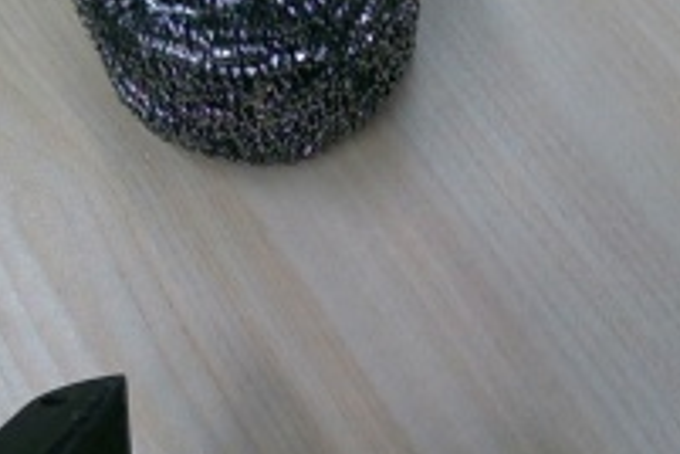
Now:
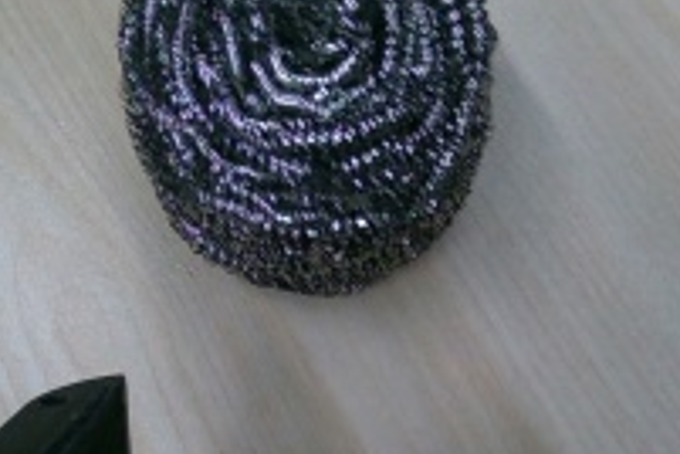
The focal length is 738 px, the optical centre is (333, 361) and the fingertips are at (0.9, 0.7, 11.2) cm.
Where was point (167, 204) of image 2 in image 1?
[110, 64]
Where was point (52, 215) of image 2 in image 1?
[7, 115]
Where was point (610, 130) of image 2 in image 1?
out of view
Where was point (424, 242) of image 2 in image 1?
[369, 94]
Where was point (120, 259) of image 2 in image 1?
[76, 152]
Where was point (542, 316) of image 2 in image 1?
[497, 178]
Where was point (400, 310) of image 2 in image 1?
[355, 179]
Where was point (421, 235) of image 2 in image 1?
[363, 81]
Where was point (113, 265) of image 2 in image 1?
[69, 159]
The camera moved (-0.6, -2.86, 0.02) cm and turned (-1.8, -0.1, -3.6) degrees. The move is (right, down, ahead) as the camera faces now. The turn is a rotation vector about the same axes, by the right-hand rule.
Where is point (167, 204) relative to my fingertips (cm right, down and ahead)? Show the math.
Match in image 1: (110, 64)
Lens distortion: small
Without the rotation = (110, 64) rotated by (1.8, 0.1, 3.6) degrees = (128, 23)
Shift in y = 23 - 204 = -181 px
Pixels from centre = 23 - 361 = -338 px
Depth = (focal length * move down - pixels from centre * move ahead) / shift = (738 * (-2.86) - (-338) * 0.02) / (-181) = (-2110.68 - (-6.76)) / (-181) = -2103.92 / (-181) = 11.6 cm
Right of the camera = (x - centre x) * depth / focal length = (167 - 333) * 11.6 / 738 = -2.6 cm
Down from the camera = (y - centre y) * depth / focal length = (204 - 361) * 11.6 / 738 = -2.5 cm
Offset = (right, down, depth) - fingertips = (-2.6, -2.5, 11.6) - (0.9, 0.7, 11.2) = (-3.5, -3.2, 0.4) cm
Would closing now pinch that exact spot? no
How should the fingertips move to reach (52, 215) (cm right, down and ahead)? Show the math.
Match in image 1: (7, 115)
Lens distortion: small
Without the rotation = (7, 115) rotated by (1.8, 0.1, 3.6) degrees = (22, 69)
Shift in y = 69 - 215 = -146 px
Pixels from centre = 69 - 361 = -292 px
Depth = (focal length * move down - pixels from centre * move ahead) / shift = (738 * (-2.86) - (-292) * 0.02) / (-146) = (-2110.68 - (-5.84)) / (-146) = -2104.84 / (-146) = 14.4 cm
Right of the camera = (x - centre x) * depth / focal length = (52 - 333) * 14.4 / 738 = -5.5 cm
Down from the camera = (y - centre y) * depth / focal length = (215 - 361) * 14.4 / 738 = -2.8 cm
Offset = (right, down, depth) - fingertips = (-5.5, -2.8, 14.4) - (0.9, 0.7, 11.2) = (-6.4, -3.5, 3.2) cm
Would closing now pinch that exact spot? no
